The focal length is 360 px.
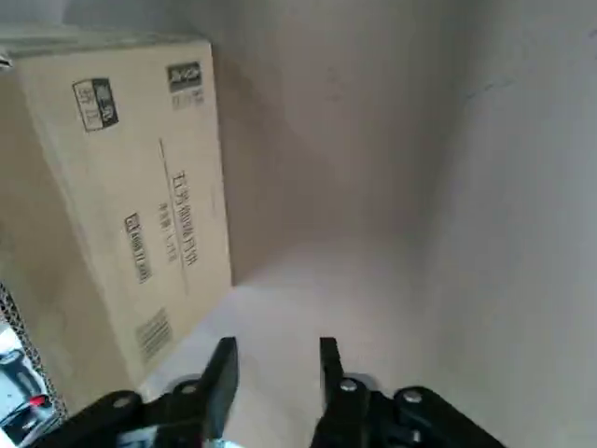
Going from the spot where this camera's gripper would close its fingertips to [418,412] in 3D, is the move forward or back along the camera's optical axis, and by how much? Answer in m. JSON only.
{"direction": "back", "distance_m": 0.061}

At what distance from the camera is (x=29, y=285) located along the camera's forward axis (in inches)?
10.58

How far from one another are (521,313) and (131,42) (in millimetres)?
446

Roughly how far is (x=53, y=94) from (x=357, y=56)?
9.52 inches

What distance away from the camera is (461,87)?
0.29 meters

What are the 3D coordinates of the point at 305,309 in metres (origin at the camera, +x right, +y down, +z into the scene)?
(0.008, 0.115, 0.497)

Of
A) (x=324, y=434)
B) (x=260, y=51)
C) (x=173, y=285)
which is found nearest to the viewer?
(x=324, y=434)

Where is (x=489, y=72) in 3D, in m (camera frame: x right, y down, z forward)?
(0.149, -0.120, 0.281)

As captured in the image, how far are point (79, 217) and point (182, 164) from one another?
0.400 ft

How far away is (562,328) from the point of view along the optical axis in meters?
0.35

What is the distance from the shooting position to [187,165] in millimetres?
392

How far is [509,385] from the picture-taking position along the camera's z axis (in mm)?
406

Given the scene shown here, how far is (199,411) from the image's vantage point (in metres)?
0.10

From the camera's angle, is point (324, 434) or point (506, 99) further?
point (506, 99)

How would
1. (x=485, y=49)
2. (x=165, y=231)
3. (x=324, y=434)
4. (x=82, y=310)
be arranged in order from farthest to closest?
(x=165, y=231), (x=82, y=310), (x=485, y=49), (x=324, y=434)

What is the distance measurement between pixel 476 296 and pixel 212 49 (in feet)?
1.24

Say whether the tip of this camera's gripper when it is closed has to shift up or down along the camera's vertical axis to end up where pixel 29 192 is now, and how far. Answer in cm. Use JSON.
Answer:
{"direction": "up", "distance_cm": 7.8}

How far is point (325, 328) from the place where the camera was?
49.7 centimetres

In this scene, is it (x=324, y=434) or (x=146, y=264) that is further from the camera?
(x=146, y=264)

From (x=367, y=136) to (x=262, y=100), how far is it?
11.9 centimetres

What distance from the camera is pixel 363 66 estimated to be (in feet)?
1.05

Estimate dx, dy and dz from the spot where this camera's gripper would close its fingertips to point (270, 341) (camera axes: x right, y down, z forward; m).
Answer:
(-0.036, 0.126, 0.410)

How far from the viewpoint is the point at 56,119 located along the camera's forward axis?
25.9cm

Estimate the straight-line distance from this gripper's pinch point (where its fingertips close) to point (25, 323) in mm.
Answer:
235

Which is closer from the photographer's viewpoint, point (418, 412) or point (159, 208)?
point (418, 412)

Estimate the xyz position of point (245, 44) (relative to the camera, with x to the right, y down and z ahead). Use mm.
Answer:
(-54, -182, 360)

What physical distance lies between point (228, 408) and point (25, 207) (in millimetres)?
222
